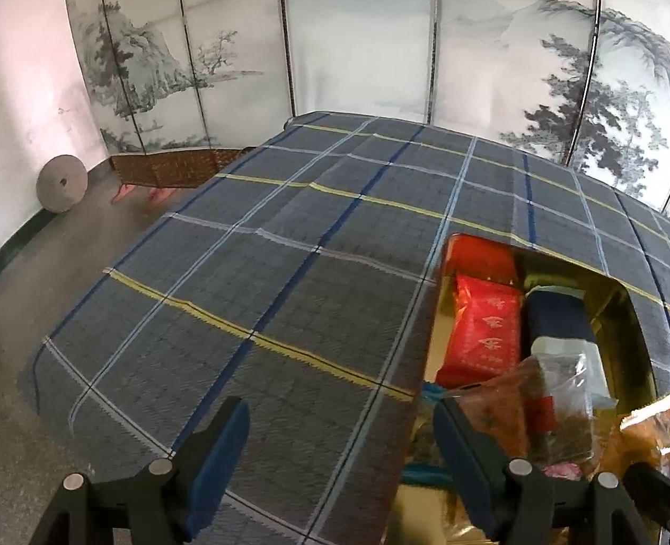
### Need to know if the spot at pixel column 234, row 406 is further from the camera than the painted folding screen located at column 372, row 36. Reply YES or NO.
NO.

### How do the spot at pixel column 483, row 362 and the blue checked tablecloth located at column 266, row 264 compare, which is closer to the camera?
The spot at pixel column 483, row 362 is the nearer one.

### I'd like to know the distance between the blue checked tablecloth located at column 266, row 264 and the red packet located at column 483, row 329. I need it in m.
approx 0.195 m

### Compared with the spot at pixel column 384, row 286, is the red packet located at column 483, row 329 farther from the camera? Reply YES or NO.
NO.

### What's the camera's distance to the spot at pixel column 462, row 331 (m)?
Its depth is about 0.213 m.

### For this image, determine the depth of the spot at pixel column 423, row 75. I need it in m.
The camera is 0.903 m from the spot at pixel column 423, row 75.

### Of the spot at pixel column 230, row 441 and the spot at pixel column 208, row 164, which has the smaller depth?
Going with the spot at pixel column 230, row 441.

